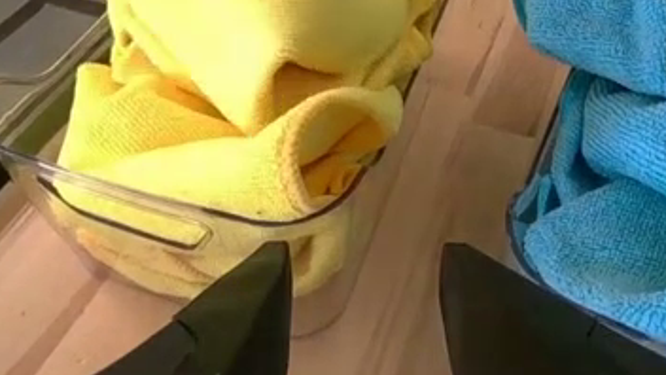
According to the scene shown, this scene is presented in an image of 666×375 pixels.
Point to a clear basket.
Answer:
(67, 173)

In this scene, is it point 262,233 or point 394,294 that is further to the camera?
point 394,294

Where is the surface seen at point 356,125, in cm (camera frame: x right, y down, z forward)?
(0.8, -2.2, 21.5)

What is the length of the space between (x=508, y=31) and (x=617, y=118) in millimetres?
223

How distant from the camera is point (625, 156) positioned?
21.9cm

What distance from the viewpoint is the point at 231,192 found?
19.5 cm

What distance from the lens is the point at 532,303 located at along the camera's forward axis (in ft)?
0.266

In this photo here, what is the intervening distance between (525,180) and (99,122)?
0.226 metres

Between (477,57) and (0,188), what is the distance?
311 mm

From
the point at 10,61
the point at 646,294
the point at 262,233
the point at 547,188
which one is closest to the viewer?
the point at 646,294

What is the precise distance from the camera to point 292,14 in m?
0.214

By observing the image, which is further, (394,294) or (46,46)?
(46,46)

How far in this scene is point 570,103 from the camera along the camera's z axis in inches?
10.04

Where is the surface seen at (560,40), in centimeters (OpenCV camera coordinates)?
(8.8, -5.7, 23.6)

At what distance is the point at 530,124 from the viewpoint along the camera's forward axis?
0.372m

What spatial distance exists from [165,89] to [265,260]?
0.563ft

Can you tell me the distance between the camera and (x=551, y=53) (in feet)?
0.790

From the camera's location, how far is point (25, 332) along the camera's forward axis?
296 millimetres
